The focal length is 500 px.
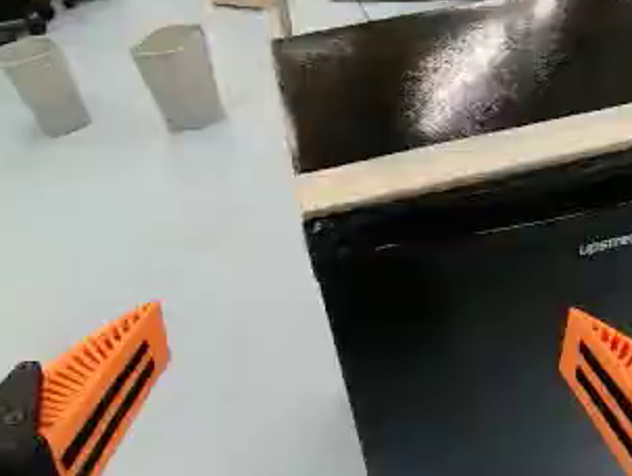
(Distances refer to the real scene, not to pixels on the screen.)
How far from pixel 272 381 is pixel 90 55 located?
2909 mm

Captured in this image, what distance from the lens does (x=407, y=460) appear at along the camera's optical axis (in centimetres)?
53.7

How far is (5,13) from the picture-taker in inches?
150.09

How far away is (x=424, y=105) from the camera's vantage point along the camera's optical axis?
450 mm

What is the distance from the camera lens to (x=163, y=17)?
3738 millimetres

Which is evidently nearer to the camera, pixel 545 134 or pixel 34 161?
pixel 545 134

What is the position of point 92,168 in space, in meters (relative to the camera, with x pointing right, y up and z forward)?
(-0.899, 0.289, 2.127)

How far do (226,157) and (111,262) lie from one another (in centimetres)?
60.3

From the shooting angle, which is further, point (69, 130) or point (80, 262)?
point (69, 130)

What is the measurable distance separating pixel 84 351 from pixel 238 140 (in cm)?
198.9

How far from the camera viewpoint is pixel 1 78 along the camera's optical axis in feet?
10.652

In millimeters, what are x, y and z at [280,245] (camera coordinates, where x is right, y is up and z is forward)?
(-101, -21, 1541)

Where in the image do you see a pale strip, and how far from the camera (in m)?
(560, 151), 0.356 m

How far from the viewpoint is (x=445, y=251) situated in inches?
13.80

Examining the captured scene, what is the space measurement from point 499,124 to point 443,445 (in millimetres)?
339

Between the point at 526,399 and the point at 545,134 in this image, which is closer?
the point at 545,134

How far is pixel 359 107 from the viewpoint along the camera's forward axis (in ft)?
1.535

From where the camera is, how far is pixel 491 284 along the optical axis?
37.9 cm
